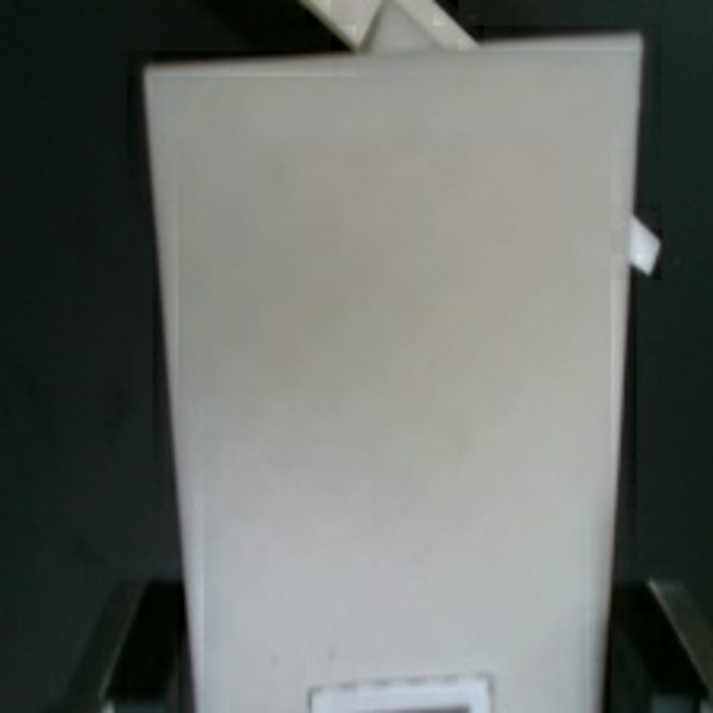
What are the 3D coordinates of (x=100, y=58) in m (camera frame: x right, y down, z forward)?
(-0.104, -0.065, 0.201)

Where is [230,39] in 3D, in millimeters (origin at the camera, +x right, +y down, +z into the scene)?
(-53, -72, 206)

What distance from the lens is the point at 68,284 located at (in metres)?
0.214

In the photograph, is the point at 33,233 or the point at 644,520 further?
the point at 644,520

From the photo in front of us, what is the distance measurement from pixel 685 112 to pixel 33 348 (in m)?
0.301

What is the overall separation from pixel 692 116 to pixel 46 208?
28.9 centimetres

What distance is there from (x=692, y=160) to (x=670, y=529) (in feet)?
0.369

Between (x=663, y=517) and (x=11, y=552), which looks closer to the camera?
(x=11, y=552)

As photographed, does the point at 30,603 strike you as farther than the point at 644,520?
No

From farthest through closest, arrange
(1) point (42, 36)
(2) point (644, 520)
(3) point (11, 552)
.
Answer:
(2) point (644, 520)
(3) point (11, 552)
(1) point (42, 36)

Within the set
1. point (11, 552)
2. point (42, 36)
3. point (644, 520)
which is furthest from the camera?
point (644, 520)

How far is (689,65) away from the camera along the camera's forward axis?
0.766 ft

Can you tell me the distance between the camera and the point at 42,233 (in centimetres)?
20.9

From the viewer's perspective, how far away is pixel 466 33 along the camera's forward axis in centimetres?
21.5

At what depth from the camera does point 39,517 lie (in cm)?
22.9

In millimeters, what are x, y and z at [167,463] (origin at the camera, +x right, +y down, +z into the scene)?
(-90, 29, 233)

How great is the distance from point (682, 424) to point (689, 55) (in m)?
0.106

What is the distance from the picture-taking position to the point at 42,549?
0.760ft

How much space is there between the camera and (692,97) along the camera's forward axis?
0.236 metres

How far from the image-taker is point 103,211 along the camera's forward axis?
21.1 cm

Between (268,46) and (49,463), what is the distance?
143mm

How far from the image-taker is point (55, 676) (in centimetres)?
24.3

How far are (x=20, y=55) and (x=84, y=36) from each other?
25 millimetres
